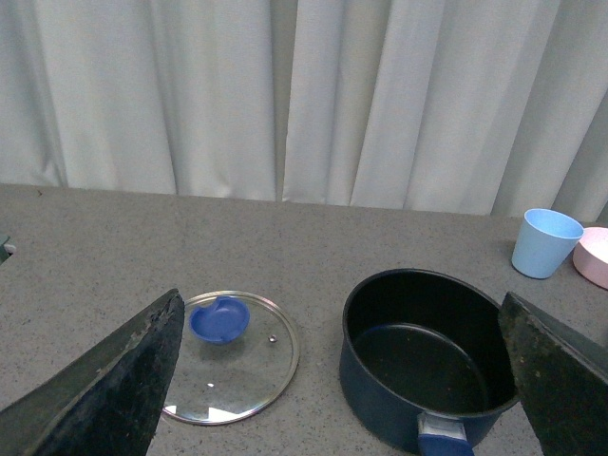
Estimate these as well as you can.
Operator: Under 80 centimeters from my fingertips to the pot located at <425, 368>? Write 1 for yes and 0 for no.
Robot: 1
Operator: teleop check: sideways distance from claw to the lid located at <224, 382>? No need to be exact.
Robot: left: 9 centimeters
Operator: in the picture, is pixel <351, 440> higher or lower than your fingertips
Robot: lower
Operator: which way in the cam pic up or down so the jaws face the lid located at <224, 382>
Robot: down
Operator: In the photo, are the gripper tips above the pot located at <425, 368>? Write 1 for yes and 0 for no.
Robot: 1
